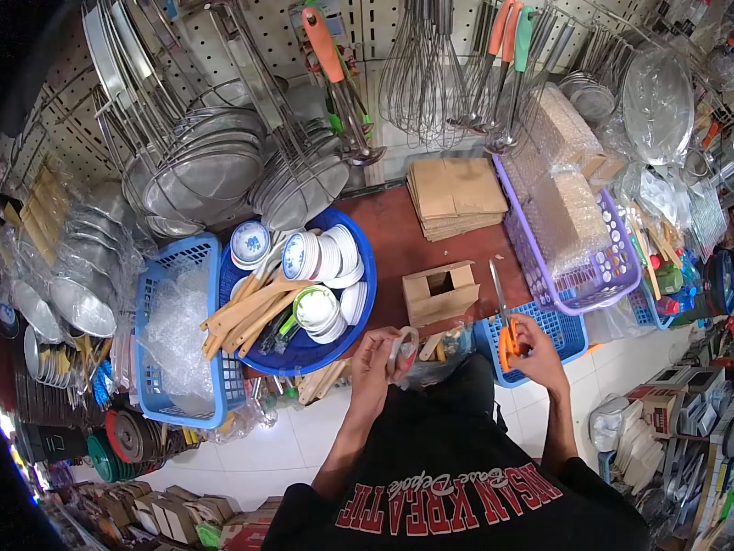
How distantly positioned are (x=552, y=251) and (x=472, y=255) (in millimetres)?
209

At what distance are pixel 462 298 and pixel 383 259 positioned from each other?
10.54 inches

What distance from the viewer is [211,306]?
1.672 ft

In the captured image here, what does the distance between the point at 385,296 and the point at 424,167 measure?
0.332 meters

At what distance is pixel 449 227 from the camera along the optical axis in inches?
25.23

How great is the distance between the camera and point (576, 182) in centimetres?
39.4

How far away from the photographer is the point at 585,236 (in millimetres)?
368

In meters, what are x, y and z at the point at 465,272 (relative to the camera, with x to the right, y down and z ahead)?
(0.185, -0.006, 0.512)

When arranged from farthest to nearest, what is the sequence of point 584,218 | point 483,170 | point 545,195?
point 483,170
point 545,195
point 584,218

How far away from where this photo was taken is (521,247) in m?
0.597

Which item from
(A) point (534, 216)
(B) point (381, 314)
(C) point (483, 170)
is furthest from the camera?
(B) point (381, 314)

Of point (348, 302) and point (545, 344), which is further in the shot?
point (348, 302)

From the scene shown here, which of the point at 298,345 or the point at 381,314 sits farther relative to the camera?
the point at 381,314

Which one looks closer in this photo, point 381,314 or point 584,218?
point 584,218

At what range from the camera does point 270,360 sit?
0.534 metres

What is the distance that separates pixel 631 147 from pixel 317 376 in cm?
112.2

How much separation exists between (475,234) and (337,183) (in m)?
0.409

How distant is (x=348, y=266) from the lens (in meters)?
0.526

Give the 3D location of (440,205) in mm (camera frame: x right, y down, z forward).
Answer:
(160, -155, 594)

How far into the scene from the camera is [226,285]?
57.4cm

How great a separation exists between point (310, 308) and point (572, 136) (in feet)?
1.903

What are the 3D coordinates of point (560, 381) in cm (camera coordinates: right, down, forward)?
(30.1, 17.1, 34.7)

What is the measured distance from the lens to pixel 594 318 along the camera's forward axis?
910mm
